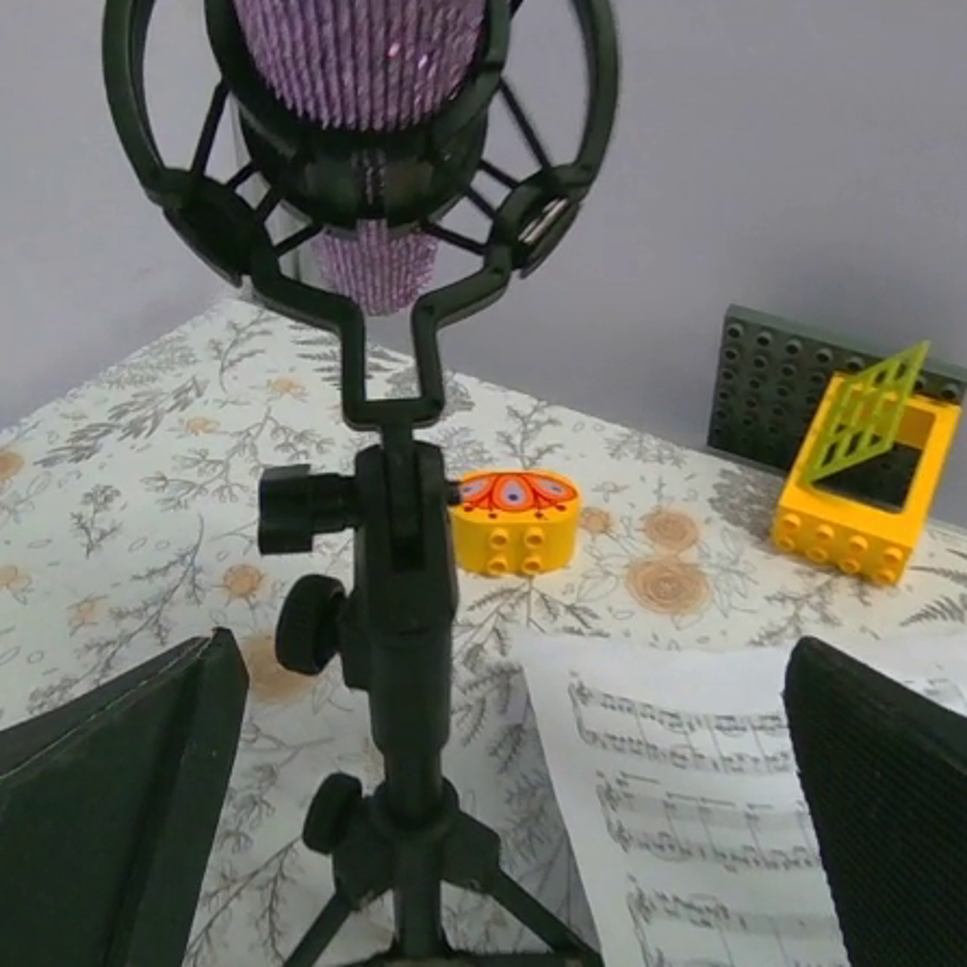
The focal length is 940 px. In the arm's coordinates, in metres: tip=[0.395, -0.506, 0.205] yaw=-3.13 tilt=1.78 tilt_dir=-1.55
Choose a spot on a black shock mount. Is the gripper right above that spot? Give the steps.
Black shock mount: at (237, 222)
Spot straight below the gripper: below the picture
Gap right in the picture ≈ -0.050 m
Gap up in the picture ≈ 0.059 m
Picture right, in the arm's axes = (cos(yaw), sin(yaw)) = (cos(-3.13), sin(-3.13)) = (-1.000, -0.012)
Picture up, in the arm's axes = (-sin(yaw), cos(yaw)) = (0.012, -1.000)
Move = gap right · picture right + gap up · picture up = -0.050 · (-1.000, -0.012) + 0.059 · (0.012, -1.000) = (0.051, -0.058) m
Goal = tip + move = (0.395, -0.506) + (0.051, -0.058) = (0.446, -0.564) m
Distance to move = √(0.051² + (-0.058)²) = 0.077 m
Lined up (within 0.02 m)? 0.077 ≥ 0.02, so no
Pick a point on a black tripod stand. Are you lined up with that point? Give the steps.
Black tripod stand: at (400, 629)
Spot straight below the gripper: below the picture
Gap right in the picture ≈ -0.020 m
Gap up in the picture ≈ 0.024 m
Picture right, in the arm's axes = (cos(yaw), sin(yaw)) = (cos(-3.13), sin(-3.13)) = (-1.000, -0.012)
Picture up, in the arm's axes = (-sin(yaw), cos(yaw)) = (0.012, -1.000)
Move = gap right · picture right + gap up · picture up = -0.020 · (-1.000, -0.012) + 0.024 · (0.012, -1.000) = (0.020, -0.024) m
Goal = tip + move = (0.395, -0.506) + (0.020, -0.024) = (0.415, -0.530) m
Distance to move = √(0.020² + (-0.024)²) = 0.031 m
Lined up (within 0.02 m)? 0.031 ≥ 0.02, so no
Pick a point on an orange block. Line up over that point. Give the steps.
Orange block: at (514, 521)
Spot straight below the gripper: below the picture
Gap right in the picture ≈ 0.010 m
Gap up in the picture ≈ 0.228 m
Picture right, in the arm's axes = (cos(yaw), sin(yaw)) = (cos(-3.13), sin(-3.13)) = (-1.000, -0.012)
Picture up, in the arm's axes = (-sin(yaw), cos(yaw)) = (0.012, -1.000)
Move = gap right · picture right + gap up · picture up = 0.010 · (-1.000, -0.012) + 0.228 · (0.012, -1.000) = (-0.007, -0.228) m
Goal = tip + move = (0.395, -0.506) + (-0.007, -0.228) = (0.388, -0.734) m
Distance to move = √((-0.007)² + (-0.228)²) = 0.228 m
Already lined up (within 0.02 m)? 0.228 ≥ 0.02, so no
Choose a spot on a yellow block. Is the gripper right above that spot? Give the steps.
Yellow block: at (868, 488)
Spot straight below the gripper: below the picture
Gap right in the picture ≈ 0.188 m
Gap up in the picture ≈ 0.278 m
Picture right, in the arm's axes = (cos(yaw), sin(yaw)) = (cos(-3.13), sin(-3.13)) = (-1.000, -0.012)
Picture up, in the arm's axes = (-sin(yaw), cos(yaw)) = (0.012, -1.000)
Move = gap right · picture right + gap up · picture up = 0.188 · (-1.000, -0.012) + 0.278 · (0.012, -1.000) = (-0.185, -0.280) m
Goal = tip + move = (0.395, -0.506) + (-0.185, -0.280) = (0.210, -0.786) m
Distance to move = √((-0.185)² + (-0.280)²) = 0.336 m
Lined up (within 0.02 m)? 0.336 ≥ 0.02, so no
